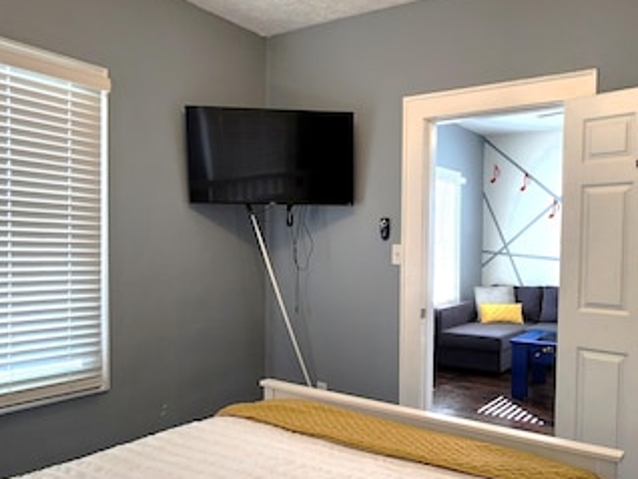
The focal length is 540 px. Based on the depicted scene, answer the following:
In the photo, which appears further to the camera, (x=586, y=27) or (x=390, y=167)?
(x=390, y=167)

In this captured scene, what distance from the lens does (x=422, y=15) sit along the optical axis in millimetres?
2950

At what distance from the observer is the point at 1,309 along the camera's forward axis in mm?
2547

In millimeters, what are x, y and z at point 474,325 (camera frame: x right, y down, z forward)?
(1663, 908, 5413)

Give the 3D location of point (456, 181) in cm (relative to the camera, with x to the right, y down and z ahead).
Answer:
(159, -65, 589)

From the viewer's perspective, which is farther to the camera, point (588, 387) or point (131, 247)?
point (131, 247)

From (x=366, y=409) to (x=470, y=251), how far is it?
184 inches

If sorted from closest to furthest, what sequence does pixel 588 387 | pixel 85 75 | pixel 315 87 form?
pixel 588 387, pixel 85 75, pixel 315 87

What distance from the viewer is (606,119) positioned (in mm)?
2201

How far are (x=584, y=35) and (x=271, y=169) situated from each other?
1775 mm

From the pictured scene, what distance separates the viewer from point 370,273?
317cm

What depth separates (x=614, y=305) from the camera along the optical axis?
216cm

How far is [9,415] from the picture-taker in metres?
2.56

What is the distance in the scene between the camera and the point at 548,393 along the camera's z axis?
169 inches

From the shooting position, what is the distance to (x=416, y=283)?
2971 millimetres

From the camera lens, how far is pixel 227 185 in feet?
10.4

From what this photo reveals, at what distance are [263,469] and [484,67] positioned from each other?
2.18 m

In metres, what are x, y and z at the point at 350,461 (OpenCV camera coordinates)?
(0.10, 0.66, 1.57)

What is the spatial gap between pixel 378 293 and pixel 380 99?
44.3 inches

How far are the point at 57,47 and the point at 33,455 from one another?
5.99 feet

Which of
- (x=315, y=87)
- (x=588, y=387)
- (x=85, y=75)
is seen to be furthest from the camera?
(x=315, y=87)

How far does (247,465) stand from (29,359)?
4.85 feet

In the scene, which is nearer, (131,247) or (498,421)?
(131,247)
